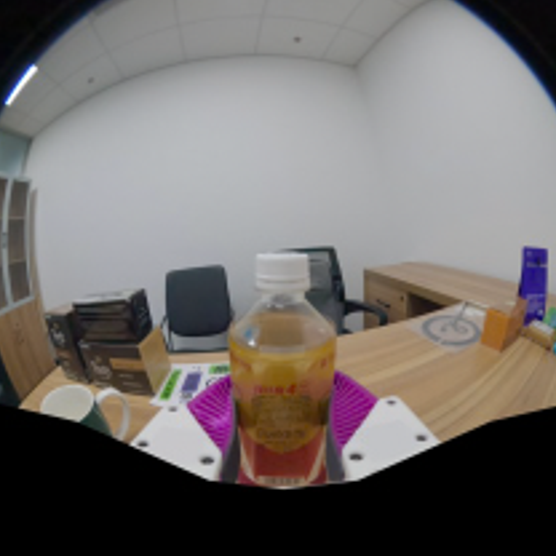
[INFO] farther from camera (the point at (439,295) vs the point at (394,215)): the point at (394,215)
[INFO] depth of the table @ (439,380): 27.6 cm
